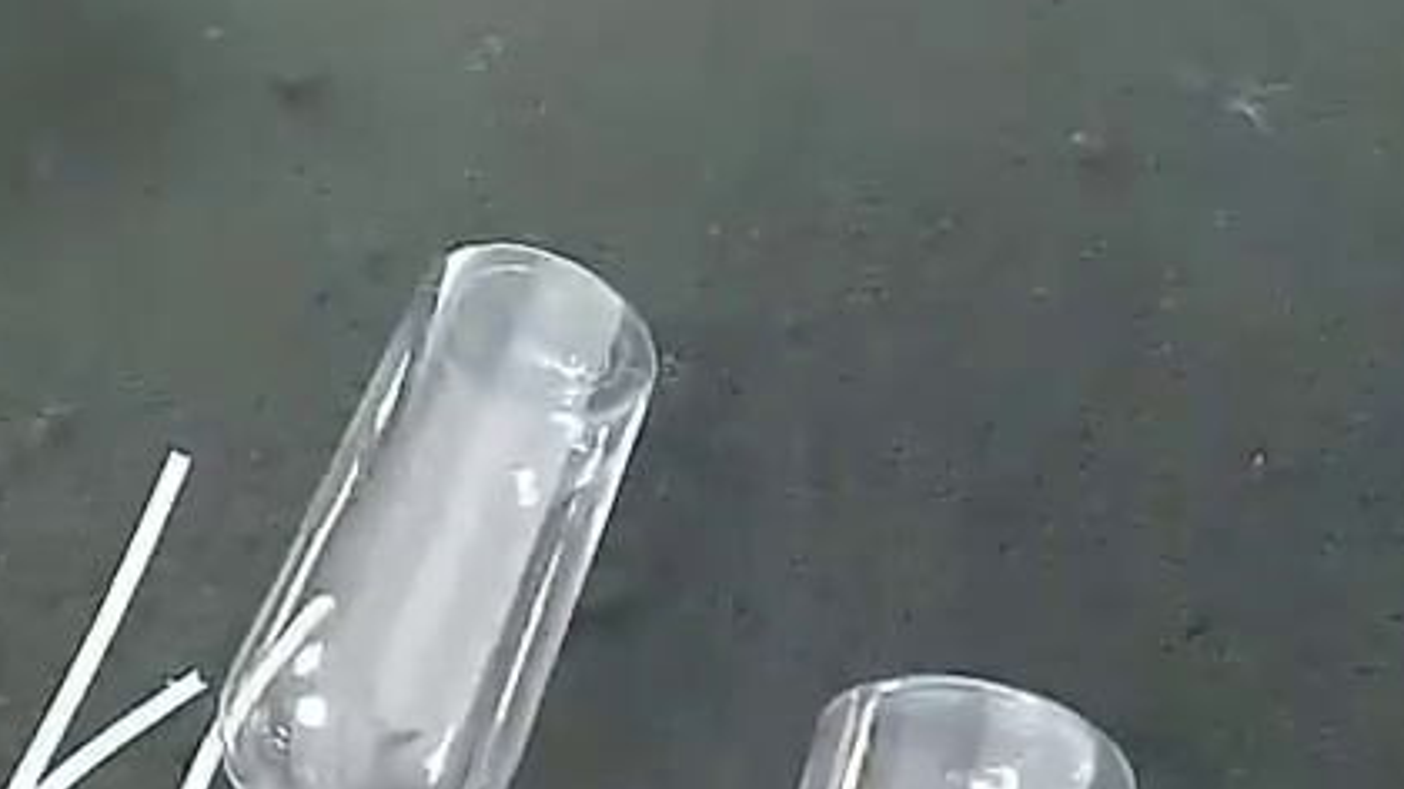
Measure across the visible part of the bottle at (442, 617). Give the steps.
True size ~ 4.0 cm
Endpoints: (295, 546), (548, 668)
Apparent size = sqrt((548 - 295)**2 + (668 - 546)**2) = 281 px
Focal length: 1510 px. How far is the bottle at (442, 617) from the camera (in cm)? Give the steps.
Distance = focal length * true size / apparent size = 1510 * 4.0 / 281 = 21.5 cm
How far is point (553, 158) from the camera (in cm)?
29.4
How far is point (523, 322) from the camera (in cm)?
23.0
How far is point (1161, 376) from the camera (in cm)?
24.3
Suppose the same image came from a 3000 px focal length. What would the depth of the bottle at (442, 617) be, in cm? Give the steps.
Distance = focal length * true size / apparent size = 3000 * 4.0 / 281 = 42.7 cm
